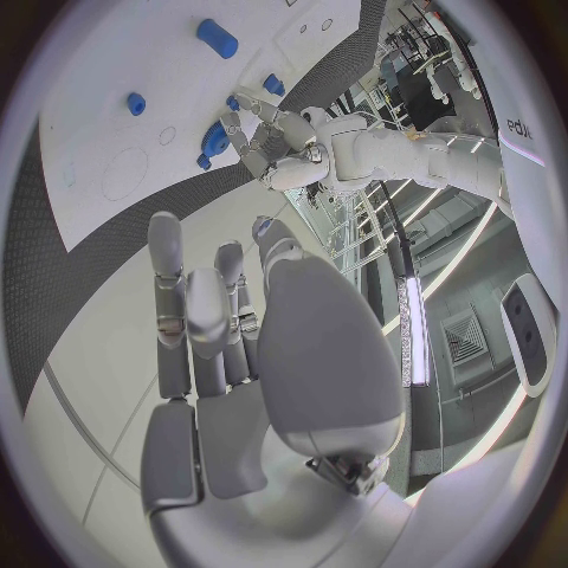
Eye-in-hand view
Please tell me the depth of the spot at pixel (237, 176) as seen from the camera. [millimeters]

453 mm.

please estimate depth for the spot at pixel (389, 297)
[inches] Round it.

It's roughly 95 in from the lens.

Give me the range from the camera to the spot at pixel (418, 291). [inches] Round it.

Approximately 21 in.

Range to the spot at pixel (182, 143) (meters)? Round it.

Looks like 0.17 m.

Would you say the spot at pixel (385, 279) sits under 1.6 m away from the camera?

no

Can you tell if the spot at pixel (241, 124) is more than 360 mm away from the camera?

no

